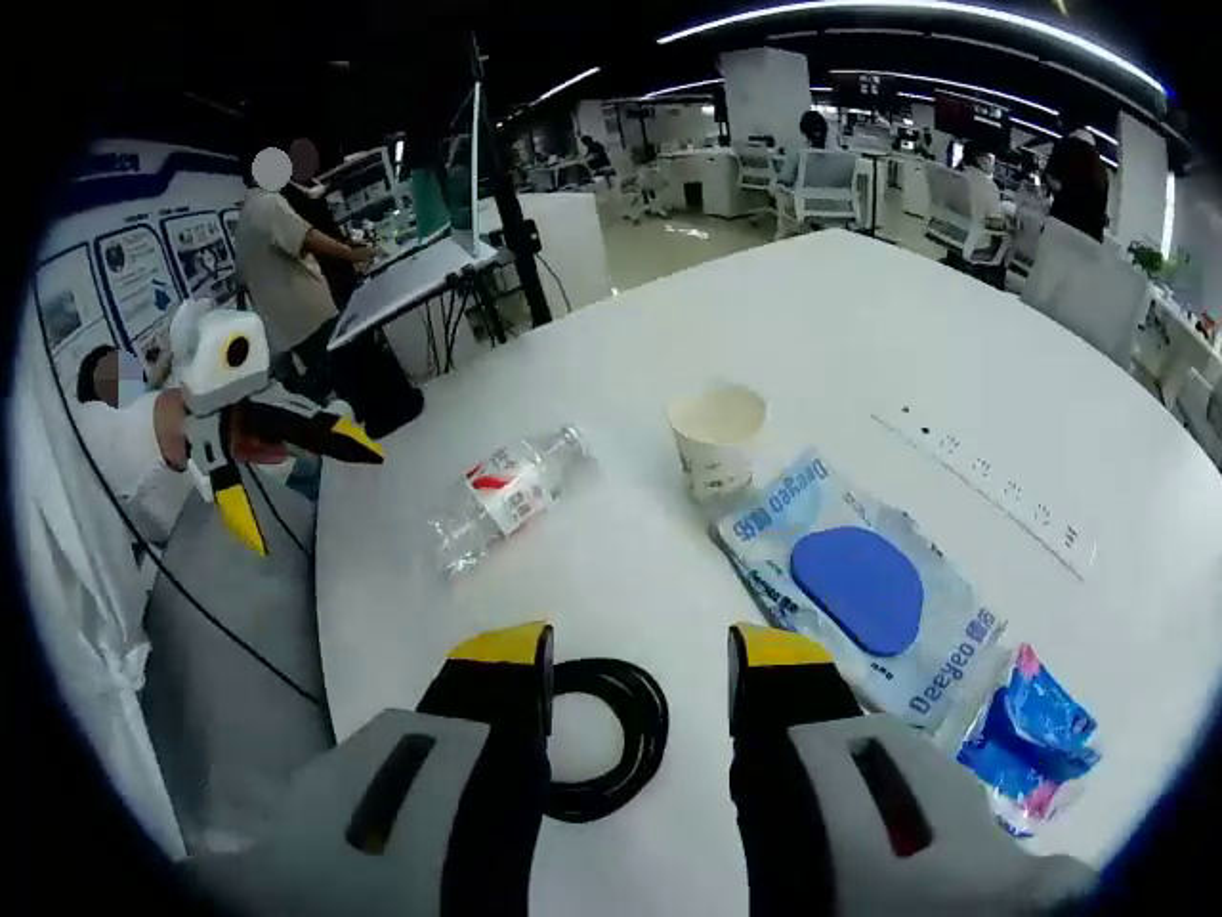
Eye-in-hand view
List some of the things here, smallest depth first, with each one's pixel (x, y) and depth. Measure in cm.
1. blue white plastic packet: [919, 686], 16.2 cm
2. black cable coil: [634, 698], 20.8 cm
3. blue oval object: [867, 585], 22.1 cm
4. white paper cup: [715, 432], 26.6 cm
5. clear plastic bottle: [518, 482], 29.7 cm
6. white office chair: [823, 191], 208.5 cm
7. white office chair: [757, 172], 296.3 cm
8. white office chair: [638, 188], 388.8 cm

